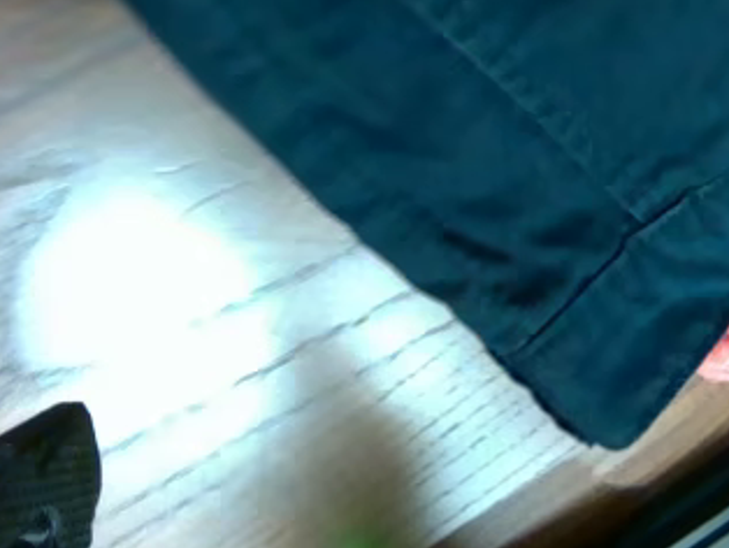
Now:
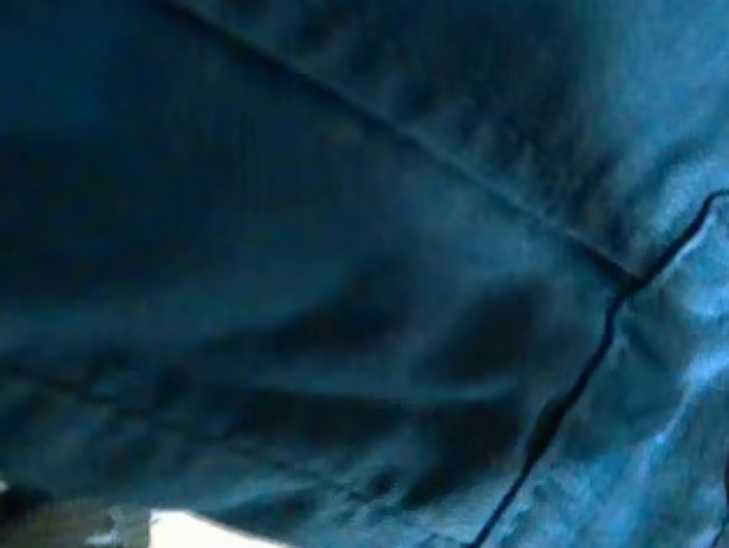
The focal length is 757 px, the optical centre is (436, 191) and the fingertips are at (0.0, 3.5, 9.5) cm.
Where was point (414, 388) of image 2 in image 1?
[520, 248]
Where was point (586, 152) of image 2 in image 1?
[620, 149]
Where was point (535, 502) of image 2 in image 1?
[568, 326]
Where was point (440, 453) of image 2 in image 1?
[527, 282]
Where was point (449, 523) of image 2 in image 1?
[525, 319]
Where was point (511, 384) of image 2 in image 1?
[567, 260]
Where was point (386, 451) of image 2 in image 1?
[502, 272]
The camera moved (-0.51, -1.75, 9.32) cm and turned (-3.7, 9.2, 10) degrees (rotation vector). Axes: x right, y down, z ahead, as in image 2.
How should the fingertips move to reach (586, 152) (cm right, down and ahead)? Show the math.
Match in image 1: (620, 149)
Lens distortion: small
Corrected for the turn = (620, 149) rotated by (3.7, -9.2, -10) degrees = (482, 81)
Shift in x = 482 - 586 = -104 px
Pixels from centre = 482 - 436 = 46 px
Depth = (focal length × move right - pixels from centre × move ahead) / shift = (757 × (-0.51) - 46 × 9.32) / (-104) = (-386.07 - 428.72) / (-104) = -814.79 / (-104) = 7.8 cm
Right of the camera = (x - centre x) × depth / focal length = (586 - 436) × 7.8 / 757 = 1.5 cm
Down from the camera = (y - centre y) × depth / focal length = (152 - 191) × 7.8 / 757 = -0.4 cm
From the fingertips = (right, down, depth) - fingertips = (1.5, -0.4, 7.8) - (0.0, 3.5, 9.5) = (1.5, -3.9, -1.7) cm
If I closed now, would that point be between the fingertips? no
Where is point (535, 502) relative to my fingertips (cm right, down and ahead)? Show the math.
Match in image 1: (568, 326)
Lens distortion: small
Corrected for the turn = (568, 326) rotated by (3.7, -9.2, -10) degrees = (462, 261)
Shift in y = 261 - 502 = -241 px
Pixels from centre = 261 - 191 = 70 px
Depth = (focal length × move down - pixels from centre × move ahead) / shift = (757 × (-1.75) - 70 × 9.32) / (-241) = (-1324.75 - 652.4) / (-241) = -1977.15 / (-241) = 8.2 cm
Right of the camera = (x - centre x) × depth / focal length = (535 - 436) × 8.2 / 757 = 1.1 cm
Down from the camera = (y - centre y) × depth / focal length = (502 - 191) × 8.2 / 757 = 3.4 cm
From the fingertips = (right, down, depth) - fingertips = (1.1, 3.4, 8.2) - (0.0, 3.5, 9.5) = (1.1, -0.1, -1.3) cm
If I closed now, would that point be between the fingertips? yes
